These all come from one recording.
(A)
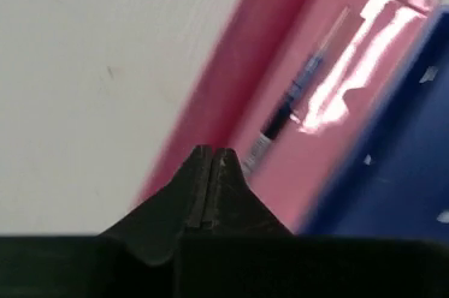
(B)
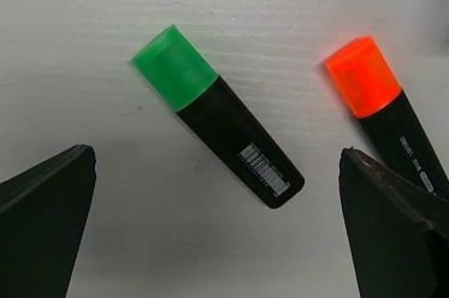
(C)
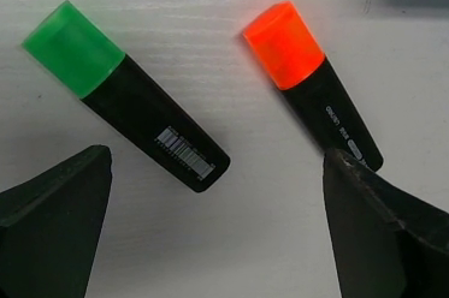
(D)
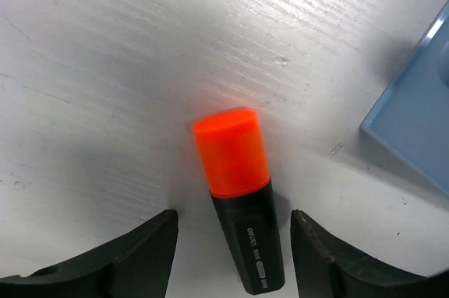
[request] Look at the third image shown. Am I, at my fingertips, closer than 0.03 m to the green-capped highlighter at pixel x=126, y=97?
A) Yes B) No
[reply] B
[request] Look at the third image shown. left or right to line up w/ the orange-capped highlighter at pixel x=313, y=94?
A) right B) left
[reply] A
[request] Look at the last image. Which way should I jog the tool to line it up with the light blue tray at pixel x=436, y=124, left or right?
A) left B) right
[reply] B
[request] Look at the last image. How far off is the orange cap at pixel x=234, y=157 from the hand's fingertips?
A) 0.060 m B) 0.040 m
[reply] B
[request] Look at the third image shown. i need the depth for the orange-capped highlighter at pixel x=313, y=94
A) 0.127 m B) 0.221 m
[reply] B
